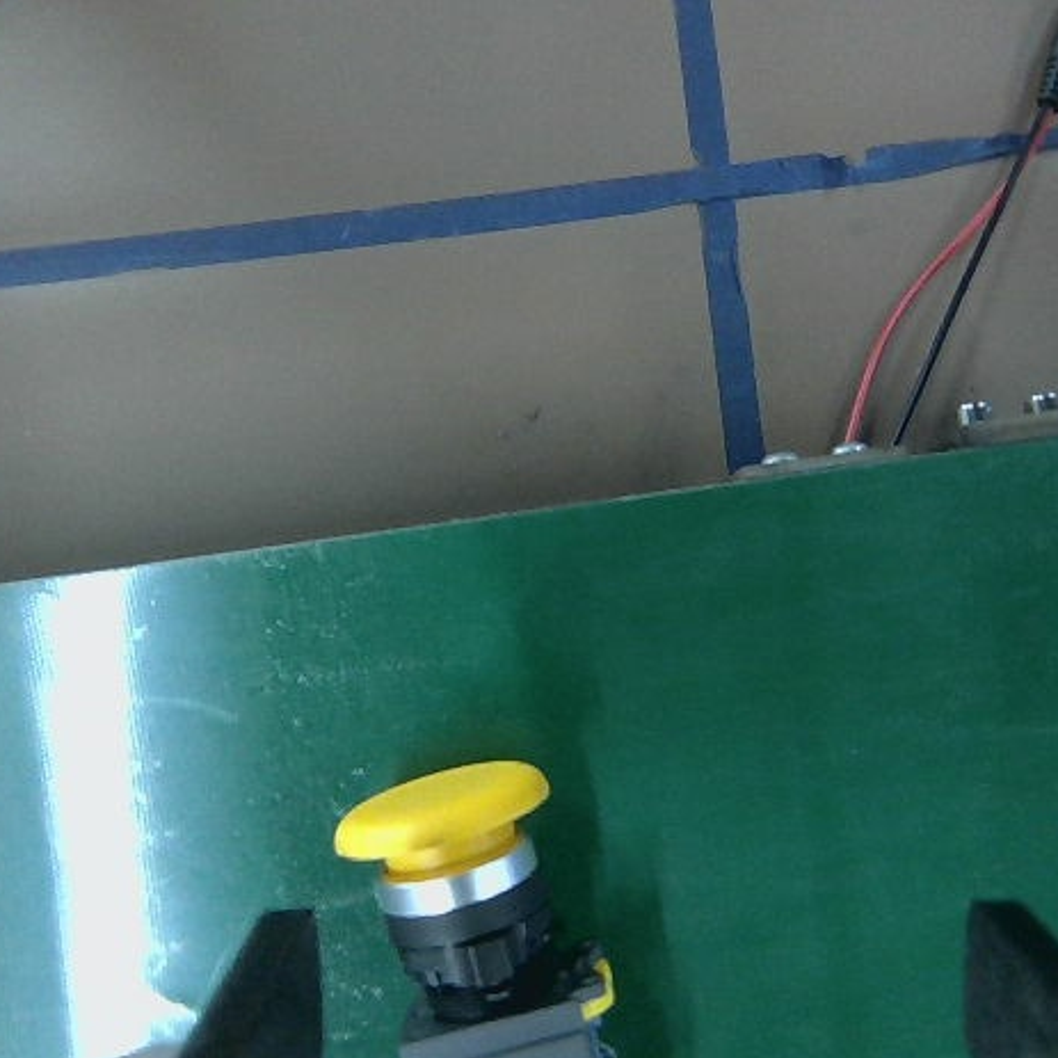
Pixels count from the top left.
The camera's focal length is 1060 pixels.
**Question:** Planning a pinch grasp on the yellow cap seen at (433,826): how wide is it, in centimeters? Answer in a sentence.
**Answer:** It's about 2.0 cm across.

**Question:** Measure longest side of the yellow cap seen at (433,826). (in centimeters) Answer in a sentence.
**Answer:** I'd put the yellow cap seen at (433,826) at 3.9 cm.

**Question:** camera to the yellow cap seen at (433,826) distance pls
(in centimeters) Tell me briefly.
**Answer:** Close to 19.1 cm.

